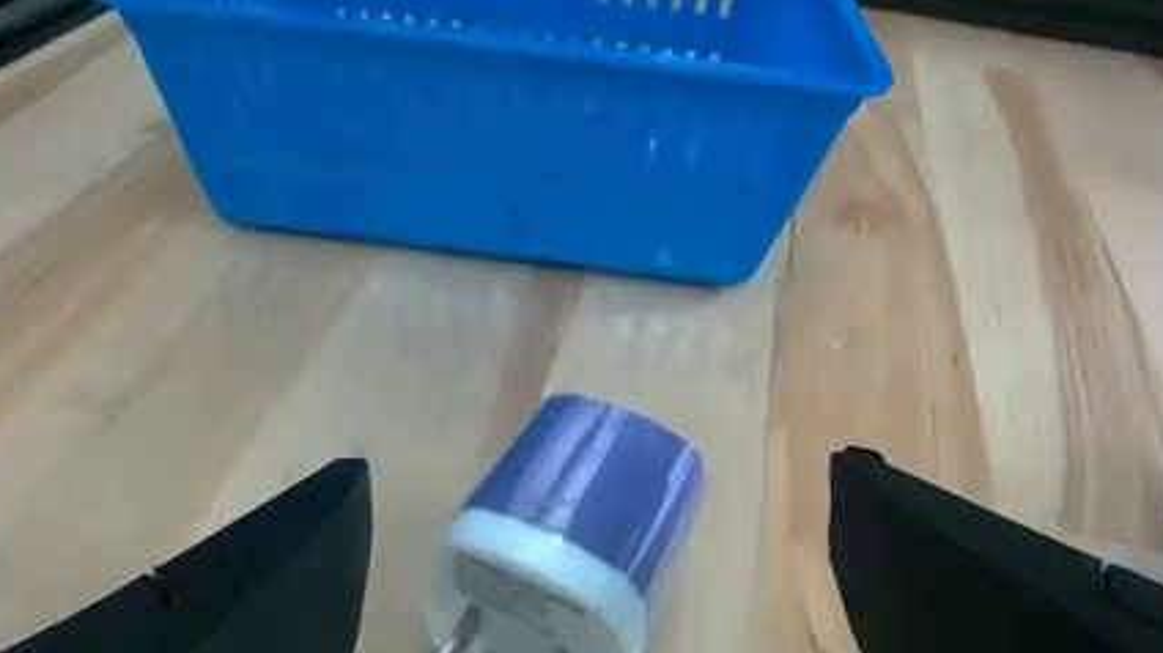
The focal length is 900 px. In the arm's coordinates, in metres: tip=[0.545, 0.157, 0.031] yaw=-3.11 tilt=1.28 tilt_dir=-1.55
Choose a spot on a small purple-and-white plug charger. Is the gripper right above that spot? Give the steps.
Small purple-and-white plug charger: pixel (555, 563)
Going straight down, the gripper lands at: (617, 545)
Offset right in the picture ≈ -0.008 m
Offset up in the picture ≈ -0.004 m
Picture right, in the arm's axes = (cos(yaw), sin(yaw)) = (cos(-3.11), sin(-3.11)) = (-1.000, -0.032)
Picture up, in the arm's axes = (-sin(yaw), cos(yaw)) = (0.032, -1.000)
Move = offset right × picture right + offset up × picture up = -0.008 × (-1.000, -0.032) + (-0.004) × (0.032, -1.000) = (0.008, 0.004) m
New position = tip + move = (0.545, 0.157) + (0.008, 0.004) = (0.553, 0.161) m
Length of the move = √(0.008² + 0.004²) = 0.009 m
Lined up (within 0.02 m)? 0.009 < 0.02, so yes
